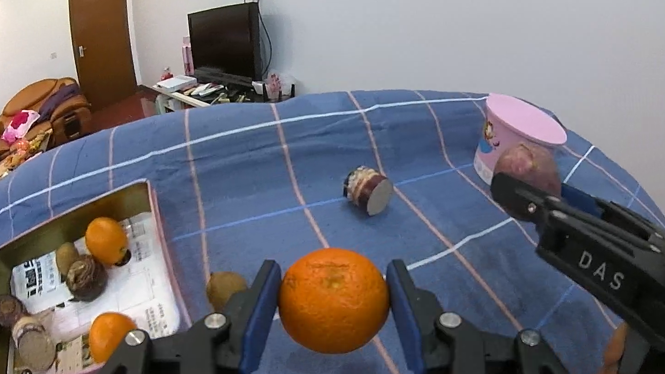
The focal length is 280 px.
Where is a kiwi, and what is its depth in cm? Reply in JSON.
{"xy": [224, 288], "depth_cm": 15.0}
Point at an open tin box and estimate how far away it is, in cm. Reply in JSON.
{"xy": [155, 213], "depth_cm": 16.6}
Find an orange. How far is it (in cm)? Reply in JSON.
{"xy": [334, 301], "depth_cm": 9.6}
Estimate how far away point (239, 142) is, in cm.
24.9
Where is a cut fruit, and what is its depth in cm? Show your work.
Position in the image: (369, 192)
Endpoints: (346, 176), (388, 204)
Size in pixels = √((388 - 346)² + (204 - 176)²) = 50 px
Actual size ≈ 4.3 cm
Depth = focal length × actual size / size in pixels = 280 × 4.3 / 50 = 24.1 cm
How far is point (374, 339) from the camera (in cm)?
14.9
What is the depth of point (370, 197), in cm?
22.1
